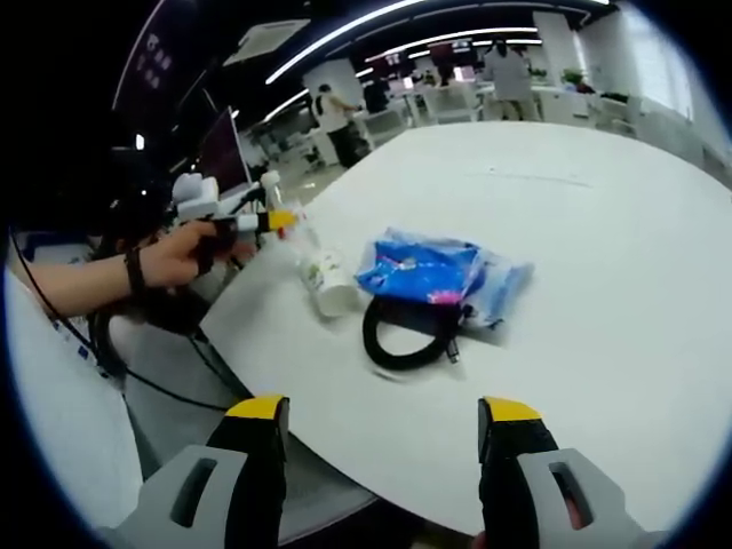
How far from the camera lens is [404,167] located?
64.3cm

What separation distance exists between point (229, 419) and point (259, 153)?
5.572m

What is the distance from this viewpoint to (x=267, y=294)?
44.0cm

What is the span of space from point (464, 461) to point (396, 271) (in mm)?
218

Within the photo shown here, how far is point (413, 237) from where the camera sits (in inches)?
13.99

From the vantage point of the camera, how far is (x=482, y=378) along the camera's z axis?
0.673ft

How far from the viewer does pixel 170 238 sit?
23.6 centimetres

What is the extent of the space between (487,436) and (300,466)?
0.221 metres

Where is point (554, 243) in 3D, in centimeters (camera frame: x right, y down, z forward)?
(25.2, -6.0, 27.3)

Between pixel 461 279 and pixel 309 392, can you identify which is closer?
pixel 461 279

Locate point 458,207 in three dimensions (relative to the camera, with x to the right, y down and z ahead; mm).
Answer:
(148, -142, 407)

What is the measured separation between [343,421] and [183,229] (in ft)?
1.044

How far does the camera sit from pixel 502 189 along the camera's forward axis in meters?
0.403

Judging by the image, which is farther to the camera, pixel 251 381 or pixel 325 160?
pixel 325 160

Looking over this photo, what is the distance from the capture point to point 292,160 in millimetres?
4220

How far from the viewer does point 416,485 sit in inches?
6.14

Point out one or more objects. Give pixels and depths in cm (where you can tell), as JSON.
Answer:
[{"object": "big white table", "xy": [595, 228]}, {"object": "white paper cup", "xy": [327, 283], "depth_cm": 29.5}, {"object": "black coiled cable", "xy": [410, 329]}, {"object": "blue snack bag", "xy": [440, 275], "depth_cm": 25.8}]

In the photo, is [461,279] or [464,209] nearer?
[461,279]
